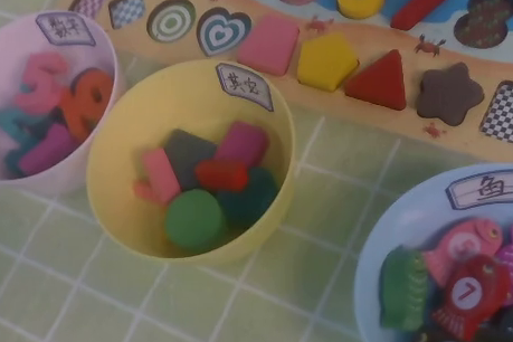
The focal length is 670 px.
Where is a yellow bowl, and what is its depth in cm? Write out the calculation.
Pixel: (199, 97)
Edges: (88, 162), (293, 162)
Span in pixels = 293 − 88 = 205 px
Real span ≈ 11.5 cm
Depth = focal length × real span ÷ span in pixels = 670 × 11.5 ÷ 205 = 37.6 cm
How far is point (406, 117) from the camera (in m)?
0.384
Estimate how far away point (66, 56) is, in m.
0.448
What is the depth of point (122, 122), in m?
0.393
